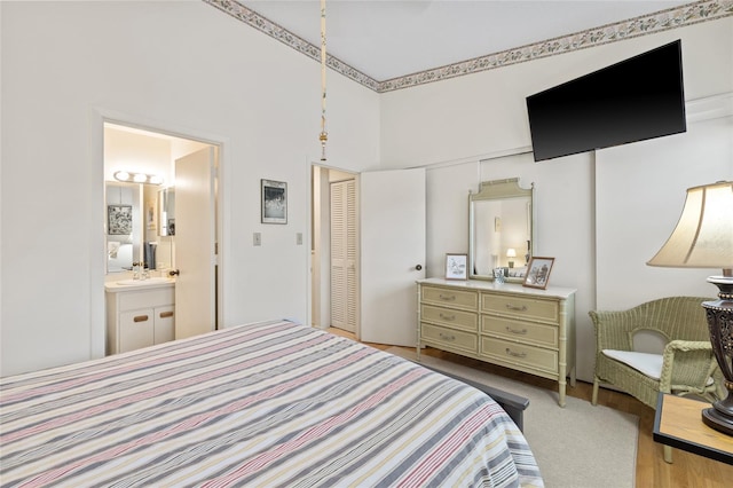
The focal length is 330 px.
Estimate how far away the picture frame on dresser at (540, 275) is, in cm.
292.4
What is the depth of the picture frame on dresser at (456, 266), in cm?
347.9
